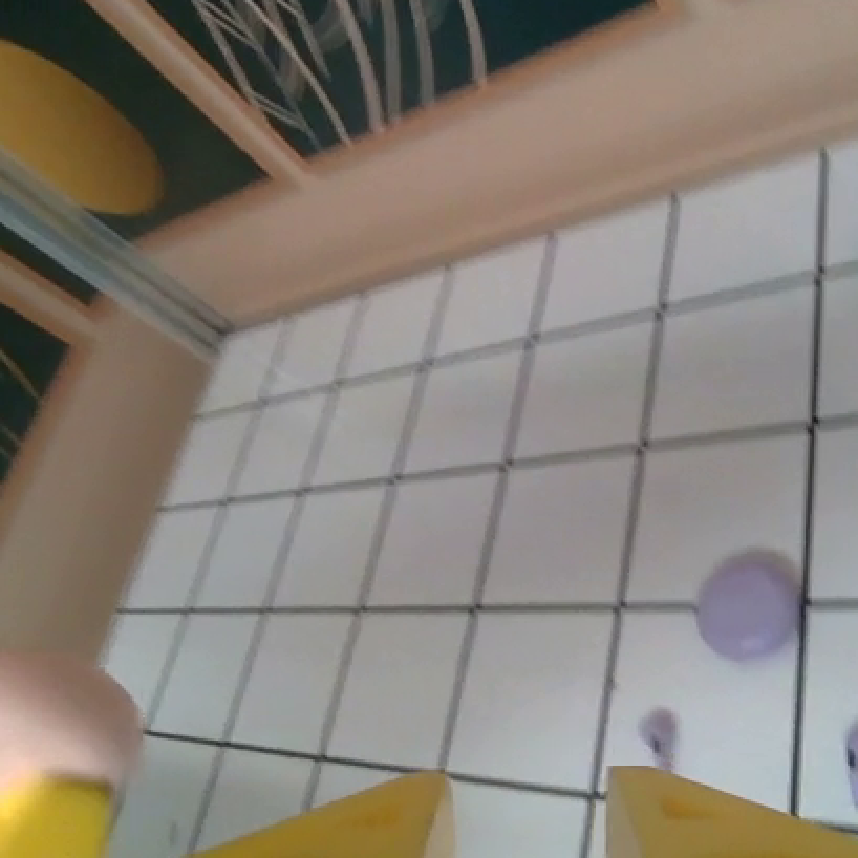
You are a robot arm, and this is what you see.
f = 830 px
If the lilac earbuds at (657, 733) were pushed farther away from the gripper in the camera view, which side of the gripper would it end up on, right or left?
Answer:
right
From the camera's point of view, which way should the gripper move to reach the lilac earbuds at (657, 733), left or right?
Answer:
right
